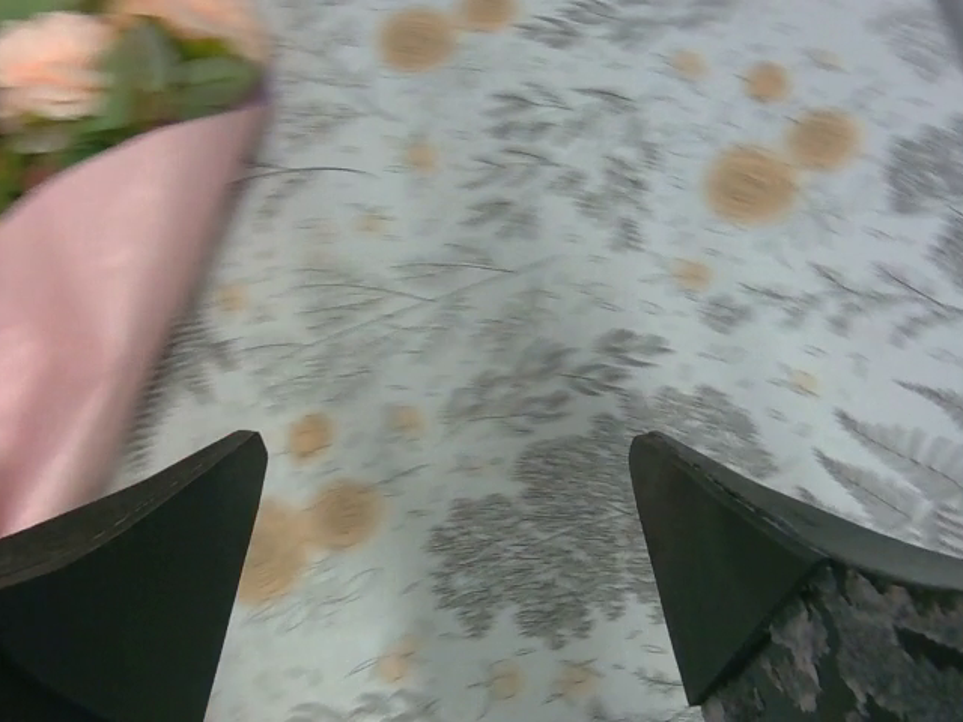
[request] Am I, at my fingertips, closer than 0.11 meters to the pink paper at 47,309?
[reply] No.
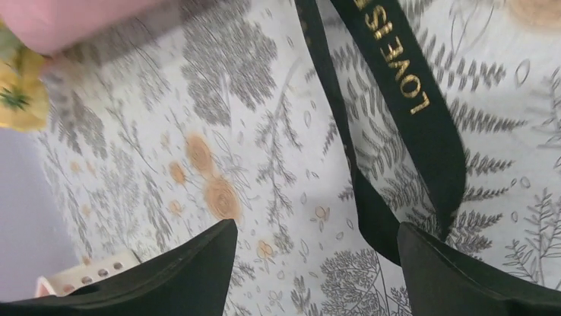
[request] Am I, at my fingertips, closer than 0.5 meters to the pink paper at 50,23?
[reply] Yes.
